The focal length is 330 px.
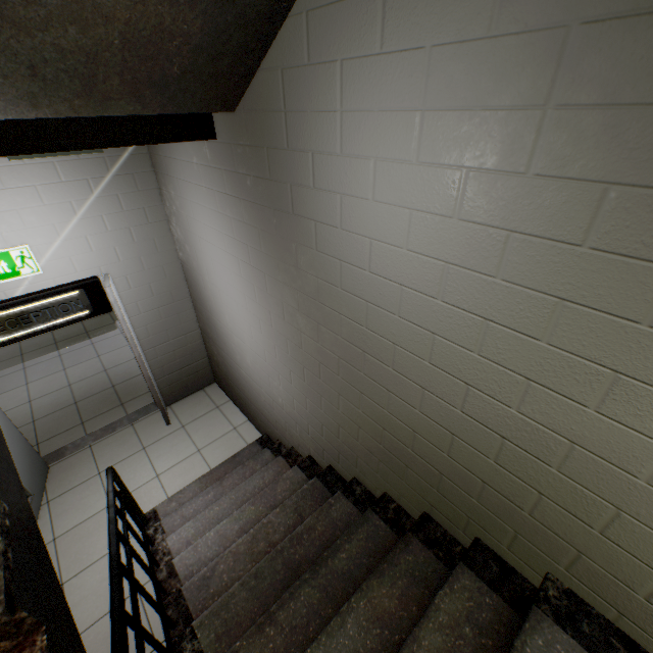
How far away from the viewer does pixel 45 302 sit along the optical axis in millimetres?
6109

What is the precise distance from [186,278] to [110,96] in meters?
2.75

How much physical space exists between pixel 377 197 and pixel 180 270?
3.30 m

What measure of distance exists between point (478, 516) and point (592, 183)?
161 centimetres

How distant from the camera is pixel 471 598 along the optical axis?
5.07 feet

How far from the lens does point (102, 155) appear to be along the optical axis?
308 cm

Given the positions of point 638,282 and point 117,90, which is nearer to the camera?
point 638,282

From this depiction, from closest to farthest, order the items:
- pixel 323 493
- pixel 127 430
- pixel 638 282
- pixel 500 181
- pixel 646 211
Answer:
1. pixel 646 211
2. pixel 638 282
3. pixel 500 181
4. pixel 323 493
5. pixel 127 430

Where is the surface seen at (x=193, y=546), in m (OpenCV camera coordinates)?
(-1.04, 1.71, 2.54)

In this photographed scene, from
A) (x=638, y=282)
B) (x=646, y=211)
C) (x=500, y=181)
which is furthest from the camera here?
(x=500, y=181)

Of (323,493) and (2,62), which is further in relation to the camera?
(323,493)

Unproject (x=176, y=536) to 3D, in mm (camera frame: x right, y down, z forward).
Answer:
(-1277, 1779, 2770)

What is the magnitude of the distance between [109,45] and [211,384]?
14.5 ft

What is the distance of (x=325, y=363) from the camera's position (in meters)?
2.27

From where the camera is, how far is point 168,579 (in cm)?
237

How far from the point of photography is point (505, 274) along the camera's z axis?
1.11m

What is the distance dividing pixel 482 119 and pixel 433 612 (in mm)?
2012

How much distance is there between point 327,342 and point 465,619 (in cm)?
153

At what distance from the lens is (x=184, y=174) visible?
286cm

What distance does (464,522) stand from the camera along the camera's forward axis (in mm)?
1799

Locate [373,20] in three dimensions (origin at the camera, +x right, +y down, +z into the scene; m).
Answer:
(0.16, -1.04, 1.12)

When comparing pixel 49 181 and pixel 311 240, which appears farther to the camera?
pixel 49 181

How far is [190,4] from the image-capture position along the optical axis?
1162 mm
